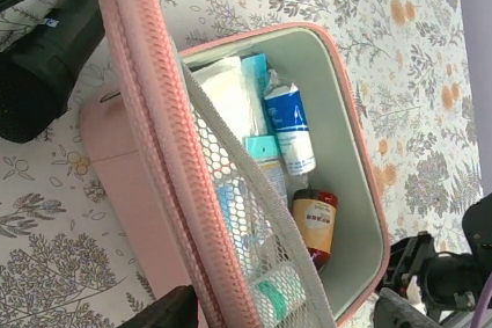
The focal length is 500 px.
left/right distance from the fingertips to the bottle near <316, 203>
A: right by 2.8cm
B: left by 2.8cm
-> A: right by 2.8cm
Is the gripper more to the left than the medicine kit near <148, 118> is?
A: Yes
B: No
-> B: No
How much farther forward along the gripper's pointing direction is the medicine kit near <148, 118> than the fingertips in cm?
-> 1.0cm
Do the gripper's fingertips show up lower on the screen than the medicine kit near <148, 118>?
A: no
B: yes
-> B: yes
